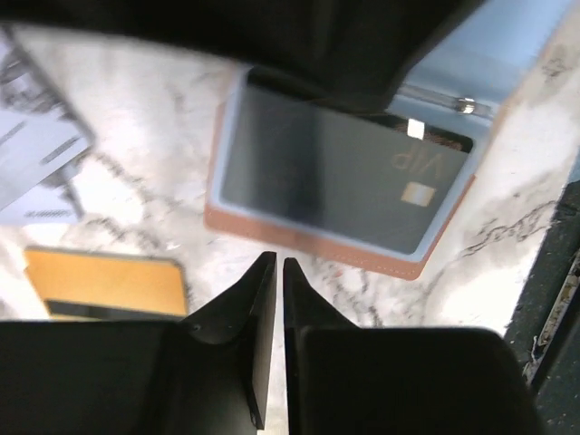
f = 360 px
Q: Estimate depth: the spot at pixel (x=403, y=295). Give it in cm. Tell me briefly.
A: Approximately 18.0 centimetres.
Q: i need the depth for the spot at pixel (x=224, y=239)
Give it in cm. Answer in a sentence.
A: The spot at pixel (x=224, y=239) sits about 17.4 centimetres away.
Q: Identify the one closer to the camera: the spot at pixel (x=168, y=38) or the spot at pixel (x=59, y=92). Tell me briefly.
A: the spot at pixel (x=168, y=38)
